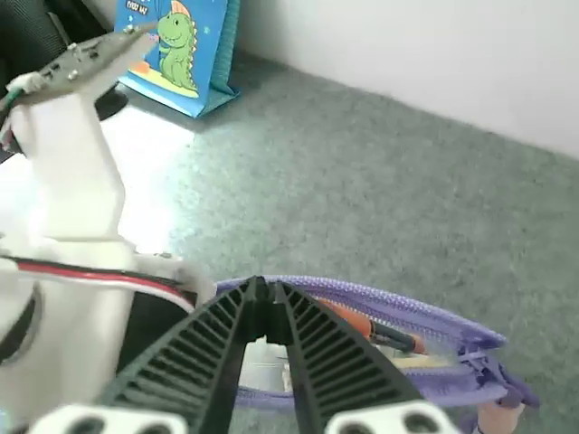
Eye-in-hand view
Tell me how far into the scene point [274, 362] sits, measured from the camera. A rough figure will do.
around 335 mm
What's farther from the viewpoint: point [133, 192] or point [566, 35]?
point [133, 192]
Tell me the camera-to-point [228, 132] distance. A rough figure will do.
around 518 mm
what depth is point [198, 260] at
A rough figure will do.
around 405 mm
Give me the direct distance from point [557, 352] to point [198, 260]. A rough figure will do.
around 317 mm
